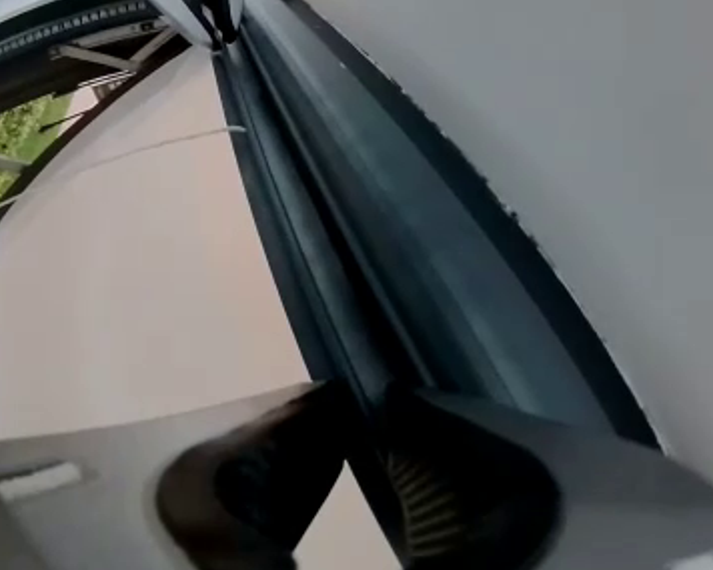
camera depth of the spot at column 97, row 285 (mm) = 301
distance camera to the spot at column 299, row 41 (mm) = 175
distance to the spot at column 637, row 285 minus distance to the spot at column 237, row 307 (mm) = -127
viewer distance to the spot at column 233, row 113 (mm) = 182
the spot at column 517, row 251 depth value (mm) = 174
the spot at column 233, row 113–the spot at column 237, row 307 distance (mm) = 159
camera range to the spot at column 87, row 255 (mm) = 321
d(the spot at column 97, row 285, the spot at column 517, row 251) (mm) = 429
